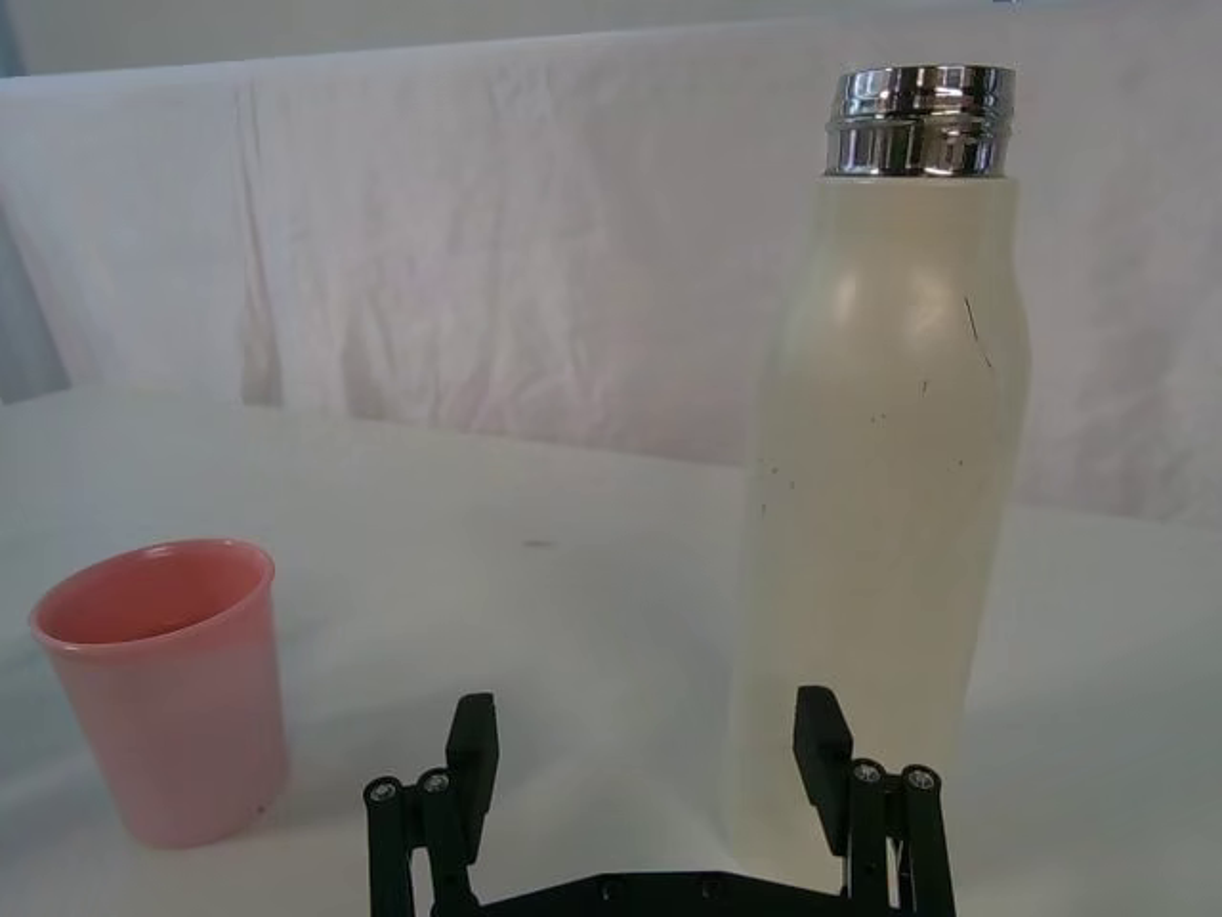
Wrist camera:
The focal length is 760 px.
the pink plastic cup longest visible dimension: 0.099 m.
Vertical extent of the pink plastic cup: 0.085 m.
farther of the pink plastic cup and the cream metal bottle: The pink plastic cup.
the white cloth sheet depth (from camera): 0.617 m.
